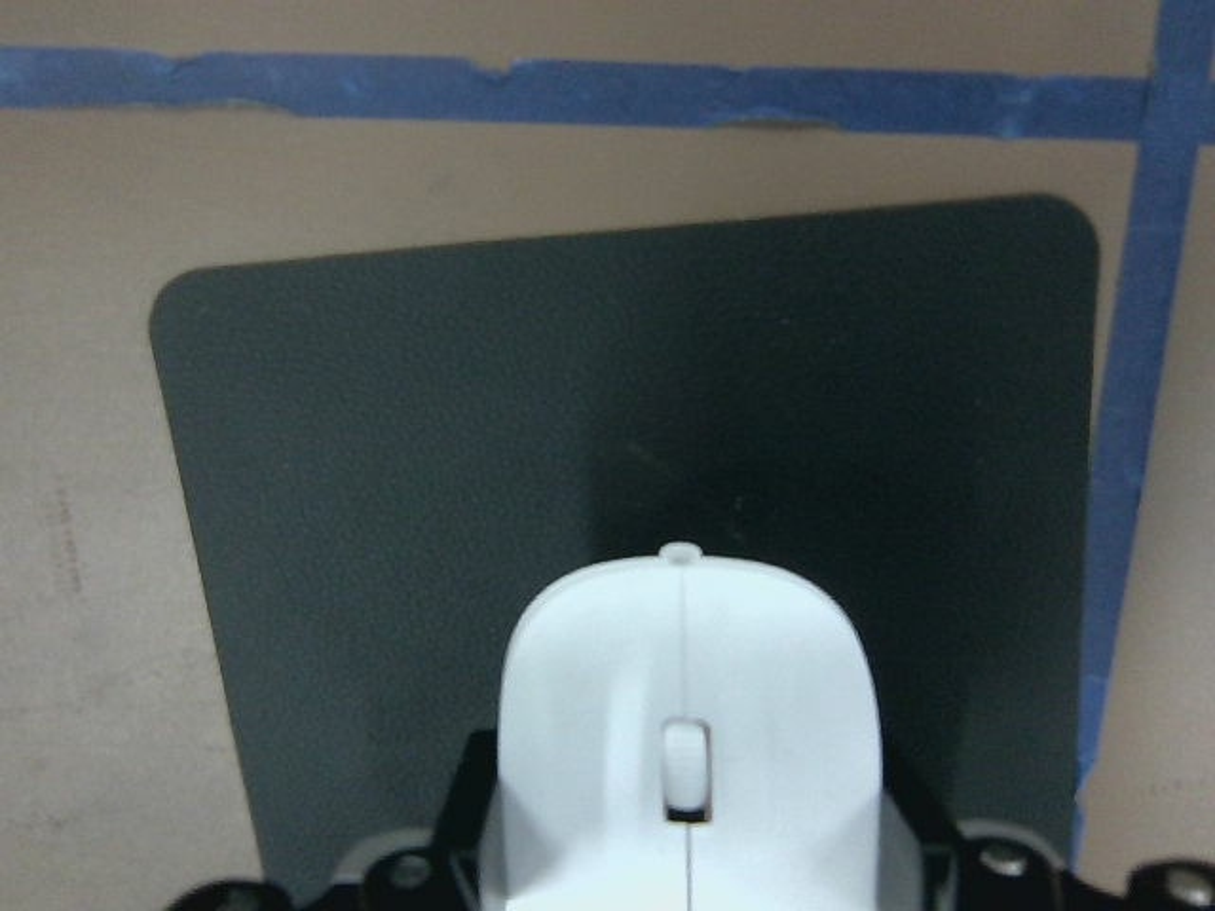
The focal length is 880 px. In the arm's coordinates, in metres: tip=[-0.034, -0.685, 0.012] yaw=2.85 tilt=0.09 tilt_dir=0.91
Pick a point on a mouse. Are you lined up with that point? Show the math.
Mouse: at (690, 735)
Where the gripper would land: (678, 779)
Offset right in the picture ~ 0.000 m
Offset up in the picture ~ 0.026 m
Picture right, in the arm's axes = (cos(yaw), sin(yaw)) = (cos(2.85), sin(2.85)) = (-0.958, 0.287)
Picture up, in the arm's axes = (-sin(yaw), cos(yaw)) = (-0.287, -0.958)
Move = offset right * picture right + offset up * picture up = 0.000 * (-0.958, 0.287) + 0.026 * (-0.287, -0.958) = (-0.007, -0.025) m
New position = tip + move = (-0.034, -0.685) + (-0.007, -0.025) = (-0.041, -0.710) m
Length of the move = sqrt((-0.007)**2 + (-0.025)**2) = 0.026 m
Lined up (within 0.02 m)? 0.026 >= 0.02, so no
